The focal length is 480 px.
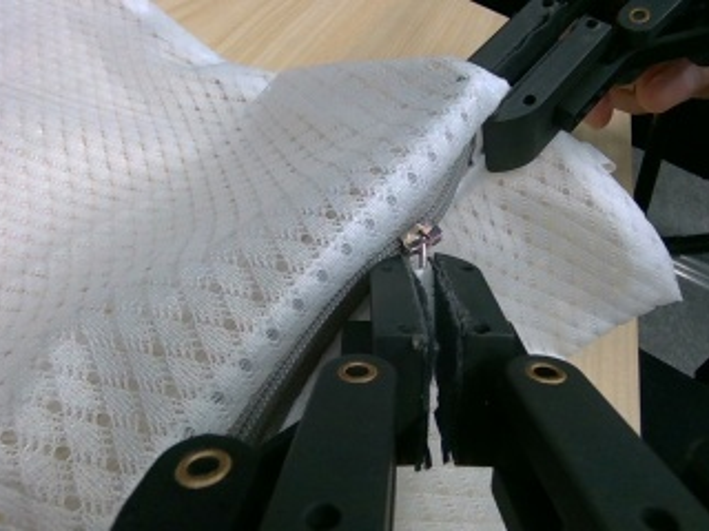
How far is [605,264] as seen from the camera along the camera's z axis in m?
0.143

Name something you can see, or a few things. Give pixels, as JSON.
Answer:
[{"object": "white mesh bag", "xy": [131, 222]}]

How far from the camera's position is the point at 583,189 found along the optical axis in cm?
13.6

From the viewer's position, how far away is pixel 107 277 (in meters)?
0.144

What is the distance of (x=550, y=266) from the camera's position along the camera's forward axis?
0.149 m

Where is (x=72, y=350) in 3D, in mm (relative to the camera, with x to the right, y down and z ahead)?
(-64, 19, 111)

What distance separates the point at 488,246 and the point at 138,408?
4.19 inches

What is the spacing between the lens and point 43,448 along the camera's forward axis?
0.106 m

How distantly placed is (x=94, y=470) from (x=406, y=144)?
0.096 m

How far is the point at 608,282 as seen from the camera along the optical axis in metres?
0.145

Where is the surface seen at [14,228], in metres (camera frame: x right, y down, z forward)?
(-0.105, -0.011, 0.154)

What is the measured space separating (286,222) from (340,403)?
6.8 centimetres

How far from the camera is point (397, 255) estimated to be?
0.110m

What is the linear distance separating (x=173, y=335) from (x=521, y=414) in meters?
0.079

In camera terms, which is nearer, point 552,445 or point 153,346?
point 552,445

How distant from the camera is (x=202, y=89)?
0.205m

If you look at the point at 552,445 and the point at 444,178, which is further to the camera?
the point at 444,178

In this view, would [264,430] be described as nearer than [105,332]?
Yes
